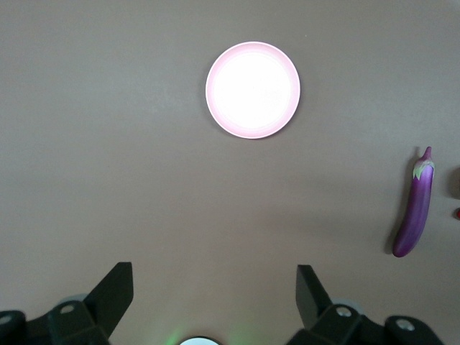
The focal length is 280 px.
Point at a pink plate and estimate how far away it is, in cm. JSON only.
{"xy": [253, 84], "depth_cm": 59.9}
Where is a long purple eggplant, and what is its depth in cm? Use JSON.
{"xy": [414, 221], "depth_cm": 60.0}
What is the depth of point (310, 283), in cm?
12.8
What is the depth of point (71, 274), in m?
0.70
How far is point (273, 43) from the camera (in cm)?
59.0
